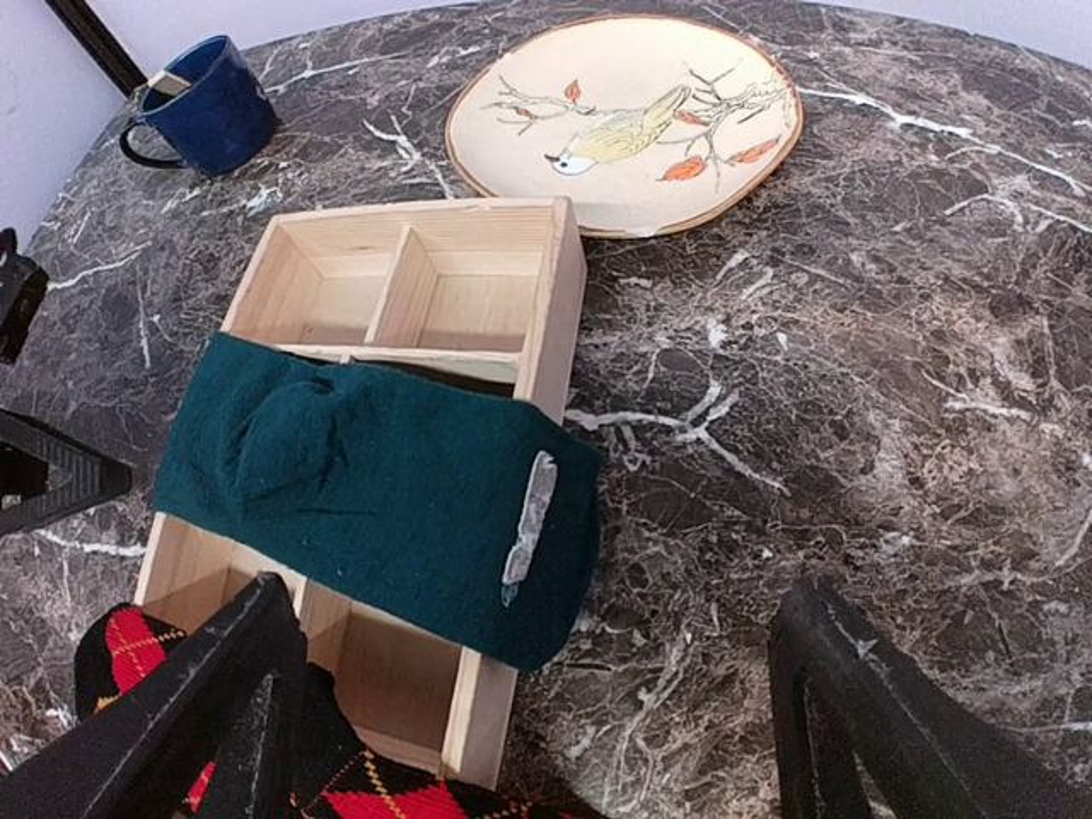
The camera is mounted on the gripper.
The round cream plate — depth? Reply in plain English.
I'd say 0.302 metres.
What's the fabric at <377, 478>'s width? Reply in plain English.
About 0.078 metres across.
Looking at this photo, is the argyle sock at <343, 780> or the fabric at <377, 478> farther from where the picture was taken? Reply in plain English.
The fabric is further away.
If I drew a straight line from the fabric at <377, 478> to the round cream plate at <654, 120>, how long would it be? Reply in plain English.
It comes to 0.250 metres.
